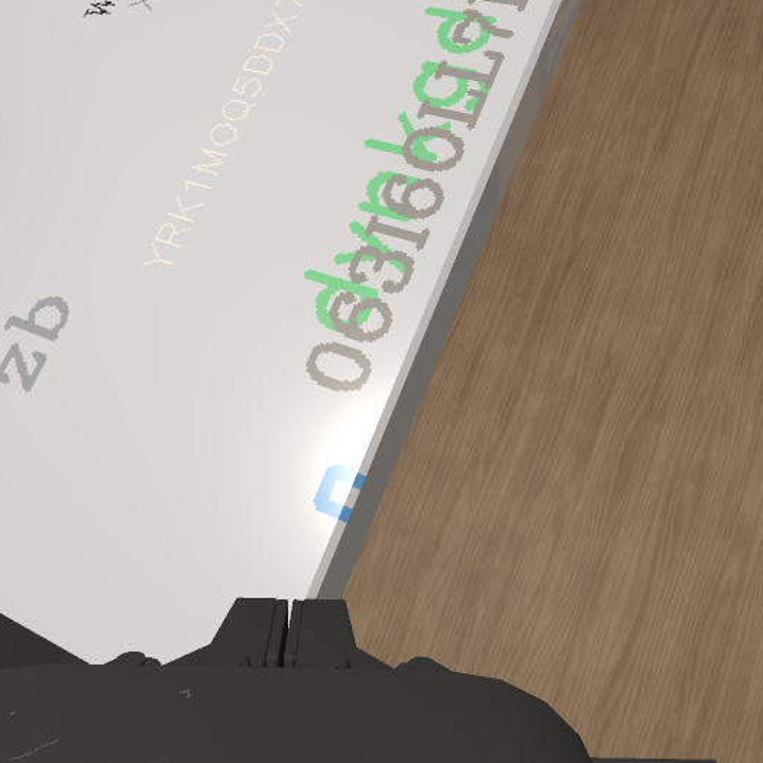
<question>Up-down offset from the TCP line to the spot at pixel x=410, y=91, per the wrist camera, in centimeters? A rough figure will do. Reply in plain English.</question>
<answer>I'd say 12 cm up.</answer>
<question>Which way, and how far, should the hand shift sideways to be centered on the spot at pixel x=410, y=91, in centimeters? A rough figure will do. Reply in plain English.</question>
<answer>Best guess: 3 cm right.</answer>
<question>the spot at pixel x=374, y=277 relative to the jaws, all three axes please
(in centimeters) A rough figure will do. Reply in plain English.</question>
<answer>You'd move 2 cm right, 6 cm up and 8 cm forward.</answer>
<question>Tell me the distance from the camera to the spot at pixel x=410, y=91. (in centimeters) A rough figure will do. Reply in plain English.</question>
<answer>The spot at pixel x=410, y=91 sits about 22 cm away.</answer>
